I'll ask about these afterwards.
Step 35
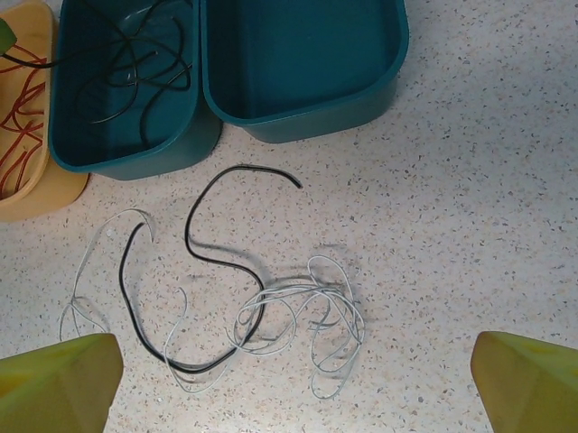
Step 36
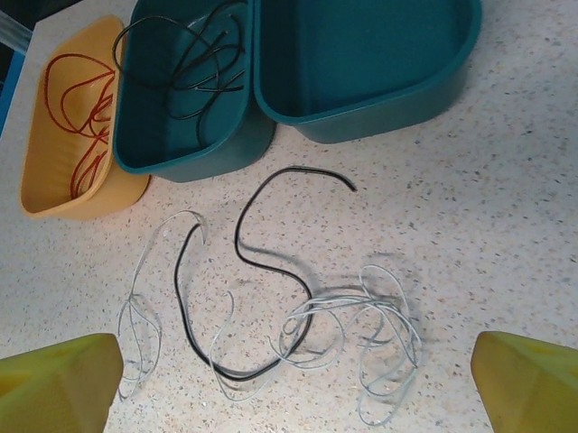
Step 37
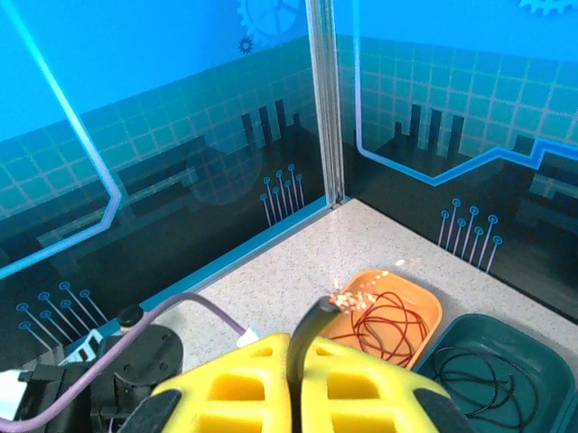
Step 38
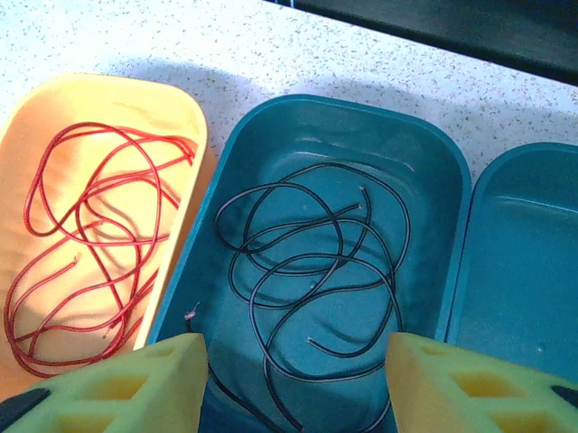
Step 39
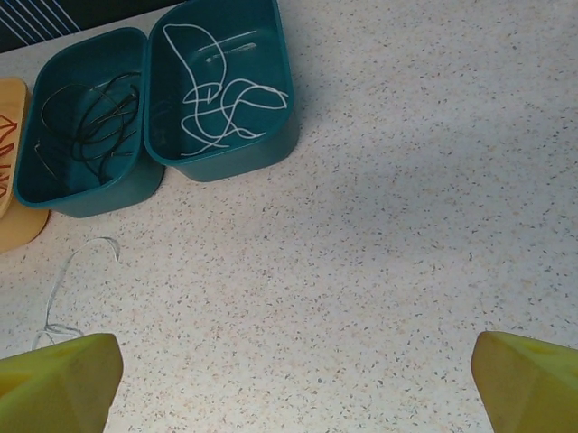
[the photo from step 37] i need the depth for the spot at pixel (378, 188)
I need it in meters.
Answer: About 0.853m
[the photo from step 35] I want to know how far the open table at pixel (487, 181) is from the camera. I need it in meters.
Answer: About 0.271m
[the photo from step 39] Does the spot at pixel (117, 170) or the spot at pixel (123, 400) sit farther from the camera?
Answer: The spot at pixel (117, 170)
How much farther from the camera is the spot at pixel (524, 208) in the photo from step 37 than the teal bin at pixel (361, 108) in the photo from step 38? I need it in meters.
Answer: 0.333m
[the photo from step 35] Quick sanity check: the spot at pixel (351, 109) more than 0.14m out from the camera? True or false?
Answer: True
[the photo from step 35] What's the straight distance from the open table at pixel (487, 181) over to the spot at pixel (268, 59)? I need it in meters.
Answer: About 0.233m
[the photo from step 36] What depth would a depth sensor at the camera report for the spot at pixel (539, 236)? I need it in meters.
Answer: About 0.227m
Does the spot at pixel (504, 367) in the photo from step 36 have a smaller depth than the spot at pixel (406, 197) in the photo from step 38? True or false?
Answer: True
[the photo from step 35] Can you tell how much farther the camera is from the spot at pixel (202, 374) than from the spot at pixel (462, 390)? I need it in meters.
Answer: About 0.060m
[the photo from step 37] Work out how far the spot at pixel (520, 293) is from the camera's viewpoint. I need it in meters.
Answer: About 0.652m
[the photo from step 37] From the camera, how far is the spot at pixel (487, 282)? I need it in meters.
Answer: About 0.679m
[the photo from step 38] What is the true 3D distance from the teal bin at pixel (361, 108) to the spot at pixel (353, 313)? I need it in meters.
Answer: About 0.150m
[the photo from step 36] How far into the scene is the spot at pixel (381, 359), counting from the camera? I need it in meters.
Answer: About 0.251m
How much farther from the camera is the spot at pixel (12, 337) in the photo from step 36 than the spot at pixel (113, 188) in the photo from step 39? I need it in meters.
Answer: 0.097m
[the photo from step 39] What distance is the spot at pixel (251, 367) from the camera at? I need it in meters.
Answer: About 0.318m
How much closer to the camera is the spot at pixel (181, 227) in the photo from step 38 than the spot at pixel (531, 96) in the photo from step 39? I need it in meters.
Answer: 0.117m
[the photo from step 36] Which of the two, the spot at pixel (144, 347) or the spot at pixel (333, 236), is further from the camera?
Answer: The spot at pixel (144, 347)
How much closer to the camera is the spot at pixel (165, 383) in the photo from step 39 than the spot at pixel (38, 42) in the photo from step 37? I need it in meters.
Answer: 0.149m
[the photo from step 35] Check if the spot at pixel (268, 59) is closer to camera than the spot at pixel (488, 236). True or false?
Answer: False
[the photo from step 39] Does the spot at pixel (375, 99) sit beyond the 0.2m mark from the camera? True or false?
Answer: True
